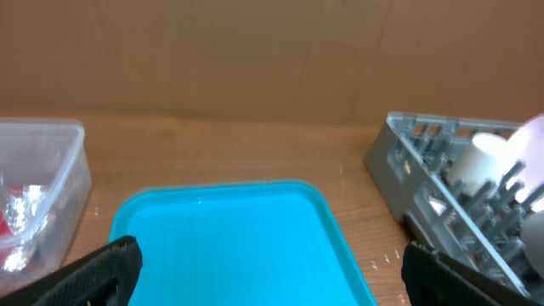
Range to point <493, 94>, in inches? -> 27.3in.
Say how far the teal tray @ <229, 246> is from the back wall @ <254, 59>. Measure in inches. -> 14.1in.
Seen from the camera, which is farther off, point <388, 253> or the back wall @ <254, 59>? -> The back wall @ <254, 59>.
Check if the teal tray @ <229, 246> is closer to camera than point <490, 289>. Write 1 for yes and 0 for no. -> 0
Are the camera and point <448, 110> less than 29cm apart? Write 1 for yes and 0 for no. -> 0
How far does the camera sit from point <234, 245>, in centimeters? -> 36.9cm.
